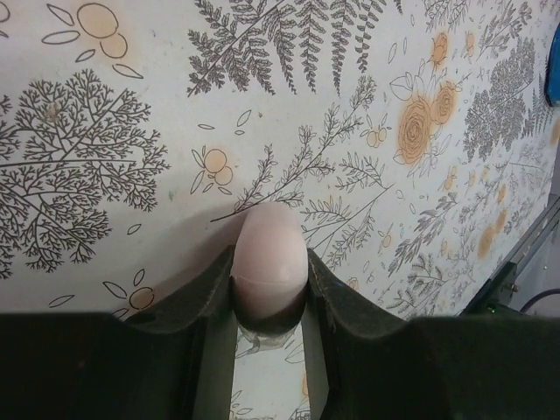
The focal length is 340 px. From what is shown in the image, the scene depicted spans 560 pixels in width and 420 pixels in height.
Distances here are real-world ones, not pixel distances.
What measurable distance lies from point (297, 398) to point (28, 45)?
0.726 feet

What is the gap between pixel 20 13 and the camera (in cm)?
9.1

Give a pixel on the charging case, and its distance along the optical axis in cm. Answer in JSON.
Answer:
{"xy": [271, 250], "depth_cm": 10.2}

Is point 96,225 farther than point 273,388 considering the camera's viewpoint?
No

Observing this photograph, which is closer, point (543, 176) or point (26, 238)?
point (26, 238)

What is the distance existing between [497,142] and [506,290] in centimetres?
23.4

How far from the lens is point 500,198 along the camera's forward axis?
0.376 meters

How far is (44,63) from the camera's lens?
0.097 metres

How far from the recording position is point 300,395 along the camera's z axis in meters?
0.217

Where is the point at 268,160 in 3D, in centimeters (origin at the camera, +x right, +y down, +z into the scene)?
(-0.2, -2.4, 15.7)

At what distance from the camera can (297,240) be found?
11.6cm

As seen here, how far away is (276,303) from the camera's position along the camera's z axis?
98mm

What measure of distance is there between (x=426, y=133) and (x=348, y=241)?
10.0 centimetres

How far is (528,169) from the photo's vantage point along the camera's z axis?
417 mm

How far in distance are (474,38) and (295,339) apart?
0.825 feet

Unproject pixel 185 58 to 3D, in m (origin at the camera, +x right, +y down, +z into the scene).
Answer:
(-0.031, -0.055, 0.122)

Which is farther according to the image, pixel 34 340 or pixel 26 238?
pixel 26 238

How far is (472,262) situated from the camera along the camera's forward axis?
14.33 inches
